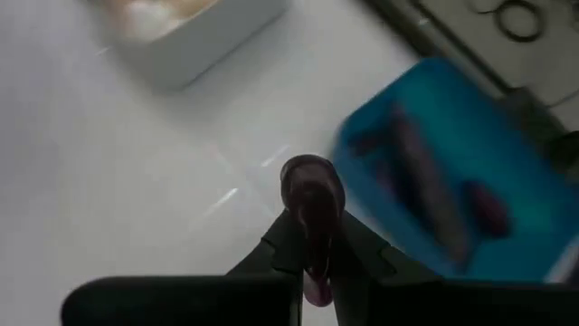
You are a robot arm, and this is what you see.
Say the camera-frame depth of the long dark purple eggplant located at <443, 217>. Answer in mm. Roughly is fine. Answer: ~257 millimeters
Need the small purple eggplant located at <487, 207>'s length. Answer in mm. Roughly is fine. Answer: ~55 millimeters
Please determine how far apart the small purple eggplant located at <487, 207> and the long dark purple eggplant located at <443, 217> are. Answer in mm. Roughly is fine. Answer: ~58 millimeters
